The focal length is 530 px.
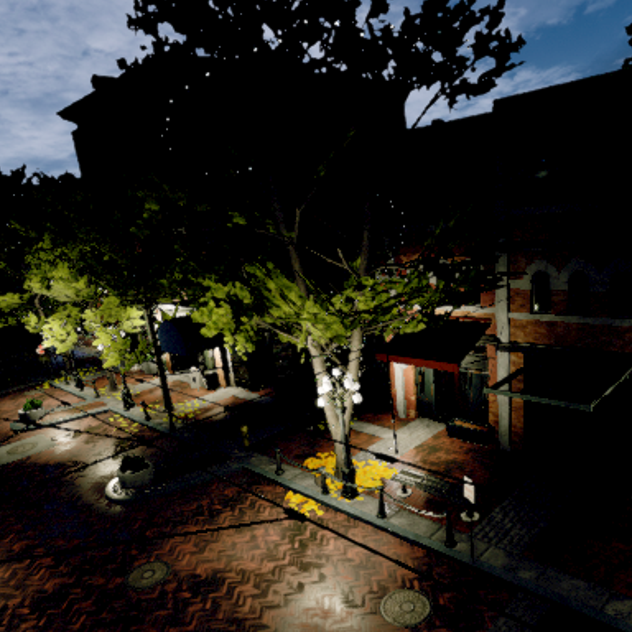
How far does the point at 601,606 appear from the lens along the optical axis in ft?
29.7

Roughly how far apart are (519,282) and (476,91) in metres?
5.24

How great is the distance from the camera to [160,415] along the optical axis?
72.6ft

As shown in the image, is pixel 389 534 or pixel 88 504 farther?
pixel 88 504

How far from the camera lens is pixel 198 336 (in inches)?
775

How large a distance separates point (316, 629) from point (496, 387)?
6978mm

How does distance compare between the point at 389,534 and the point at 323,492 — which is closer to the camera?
the point at 389,534

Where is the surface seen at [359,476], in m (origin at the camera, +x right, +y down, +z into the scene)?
(1.28, 4.74, 14.93)

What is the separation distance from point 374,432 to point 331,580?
7.40 meters

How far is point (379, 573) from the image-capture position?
35.8ft

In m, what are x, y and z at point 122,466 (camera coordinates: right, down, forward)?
(-5.93, 4.70, 16.06)

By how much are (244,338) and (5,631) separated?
7936 mm

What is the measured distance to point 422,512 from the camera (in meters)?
11.8

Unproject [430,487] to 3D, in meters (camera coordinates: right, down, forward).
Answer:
(2.90, 4.39, 12.83)

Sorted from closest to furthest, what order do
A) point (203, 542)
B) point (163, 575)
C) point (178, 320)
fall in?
1. point (163, 575)
2. point (203, 542)
3. point (178, 320)

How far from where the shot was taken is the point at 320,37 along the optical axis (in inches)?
590

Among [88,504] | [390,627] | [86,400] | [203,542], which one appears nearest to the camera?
[390,627]

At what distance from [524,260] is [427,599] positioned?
8.95 meters

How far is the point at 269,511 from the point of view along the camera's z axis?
14.0 metres

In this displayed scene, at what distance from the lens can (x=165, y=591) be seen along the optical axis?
1124cm

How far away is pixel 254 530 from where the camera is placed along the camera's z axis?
13132mm

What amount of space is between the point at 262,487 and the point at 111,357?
28.6 feet

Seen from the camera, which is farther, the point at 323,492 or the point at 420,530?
the point at 323,492
